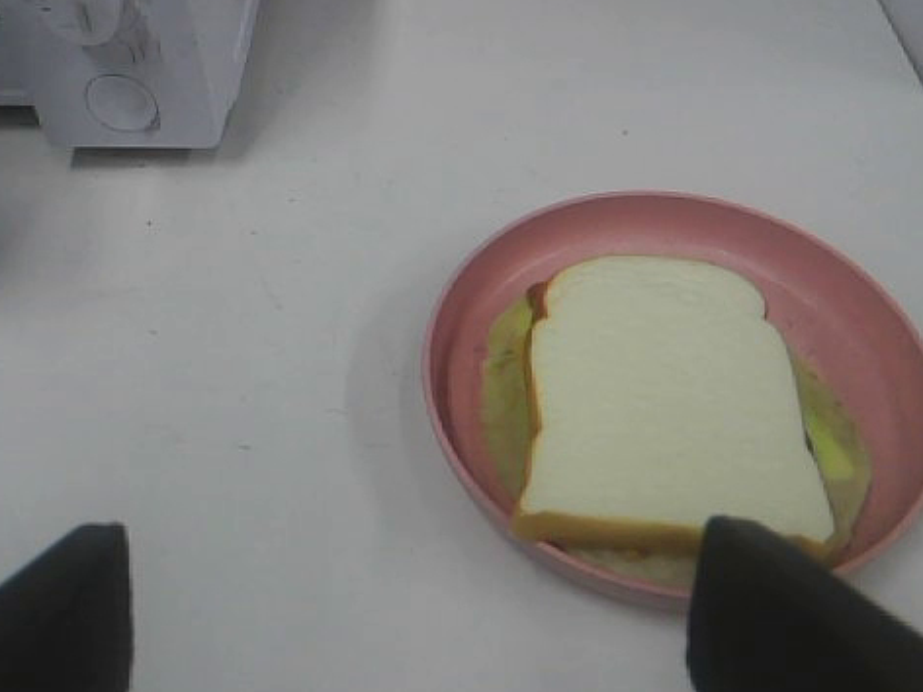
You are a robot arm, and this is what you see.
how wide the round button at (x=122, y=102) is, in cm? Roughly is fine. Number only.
3

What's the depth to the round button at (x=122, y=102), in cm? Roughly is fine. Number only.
50

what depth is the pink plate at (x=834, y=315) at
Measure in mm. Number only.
436

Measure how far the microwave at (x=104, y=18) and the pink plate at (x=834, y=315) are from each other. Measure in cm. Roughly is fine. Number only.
35

